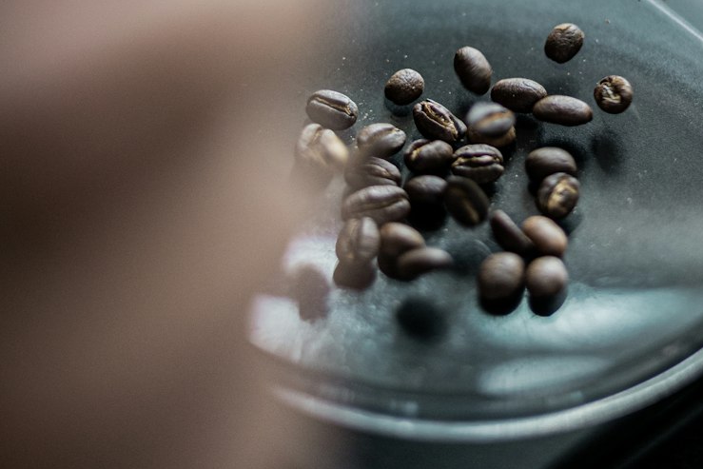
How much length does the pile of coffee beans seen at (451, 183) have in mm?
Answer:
70
